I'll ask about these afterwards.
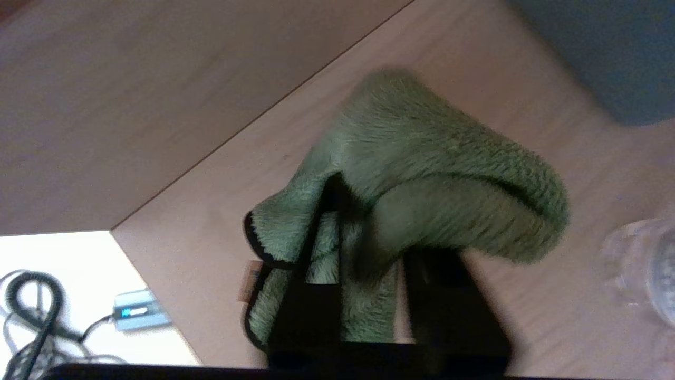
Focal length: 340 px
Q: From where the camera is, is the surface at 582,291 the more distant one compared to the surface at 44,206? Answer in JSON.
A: {"estimate": true}
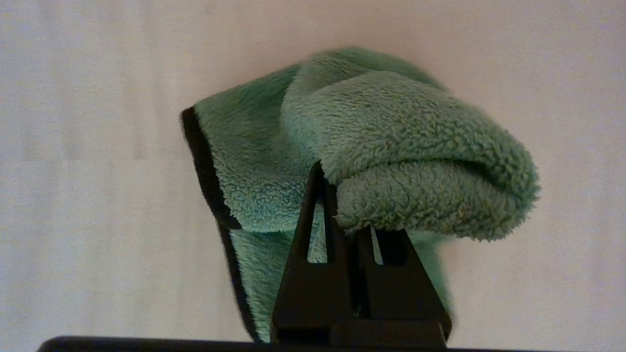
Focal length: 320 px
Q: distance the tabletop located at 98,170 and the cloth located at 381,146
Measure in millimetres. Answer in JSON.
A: {"estimate_mm": 142}
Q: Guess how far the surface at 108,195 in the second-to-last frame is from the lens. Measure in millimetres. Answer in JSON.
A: {"estimate_mm": 192}
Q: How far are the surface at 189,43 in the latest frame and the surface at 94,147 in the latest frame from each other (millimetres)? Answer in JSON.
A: {"estimate_mm": 72}
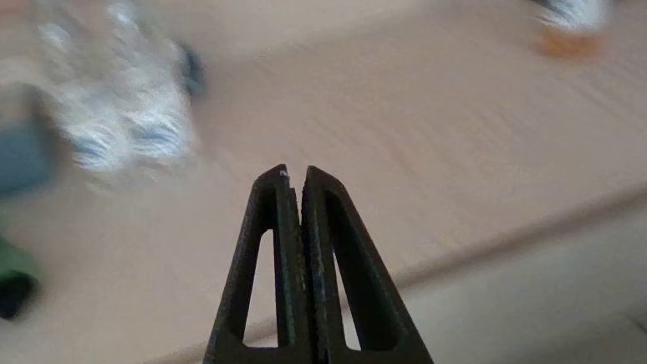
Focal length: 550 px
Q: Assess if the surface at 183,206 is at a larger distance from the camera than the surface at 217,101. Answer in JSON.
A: {"estimate": false}
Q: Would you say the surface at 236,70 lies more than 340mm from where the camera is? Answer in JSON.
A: {"estimate": true}
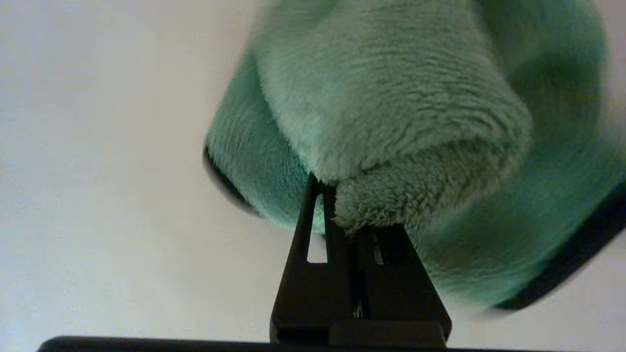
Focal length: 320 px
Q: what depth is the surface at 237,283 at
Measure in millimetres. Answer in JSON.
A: {"estimate_mm": 160}
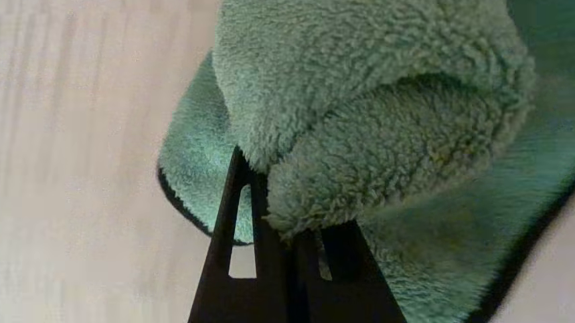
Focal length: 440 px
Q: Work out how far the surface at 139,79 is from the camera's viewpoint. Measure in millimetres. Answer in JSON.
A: {"estimate_mm": 196}
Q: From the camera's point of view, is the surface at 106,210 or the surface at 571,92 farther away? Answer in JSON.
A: {"estimate": "surface at 106,210"}
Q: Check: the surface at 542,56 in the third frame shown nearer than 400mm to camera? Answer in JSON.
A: {"estimate": false}
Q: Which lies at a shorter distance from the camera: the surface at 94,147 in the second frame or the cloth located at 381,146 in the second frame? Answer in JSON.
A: {"estimate": "cloth located at 381,146 in the second frame"}
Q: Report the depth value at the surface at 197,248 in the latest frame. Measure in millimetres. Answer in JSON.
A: {"estimate_mm": 191}
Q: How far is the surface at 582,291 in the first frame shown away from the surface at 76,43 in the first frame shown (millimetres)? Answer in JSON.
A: {"estimate_mm": 292}
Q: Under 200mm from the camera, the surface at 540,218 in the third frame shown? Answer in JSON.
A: {"estimate": false}
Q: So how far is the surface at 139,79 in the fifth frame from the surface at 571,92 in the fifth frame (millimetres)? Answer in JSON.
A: {"estimate_mm": 171}
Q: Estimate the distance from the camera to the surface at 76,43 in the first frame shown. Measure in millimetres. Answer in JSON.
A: {"estimate_mm": 107}
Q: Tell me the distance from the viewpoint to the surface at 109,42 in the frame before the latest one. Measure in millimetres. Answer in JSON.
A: {"estimate_mm": 142}
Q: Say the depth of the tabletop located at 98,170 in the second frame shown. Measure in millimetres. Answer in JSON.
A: {"estimate_mm": 160}
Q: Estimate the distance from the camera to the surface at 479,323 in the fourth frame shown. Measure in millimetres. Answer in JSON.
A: {"estimate_mm": 157}
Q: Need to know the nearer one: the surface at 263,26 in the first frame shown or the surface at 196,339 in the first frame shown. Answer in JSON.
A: {"estimate": "surface at 263,26 in the first frame shown"}
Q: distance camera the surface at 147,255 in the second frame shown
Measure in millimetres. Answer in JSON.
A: {"estimate_mm": 162}
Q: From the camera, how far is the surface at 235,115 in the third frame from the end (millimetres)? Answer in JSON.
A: {"estimate_mm": 689}
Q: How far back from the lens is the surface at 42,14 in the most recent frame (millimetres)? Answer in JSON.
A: {"estimate_mm": 204}
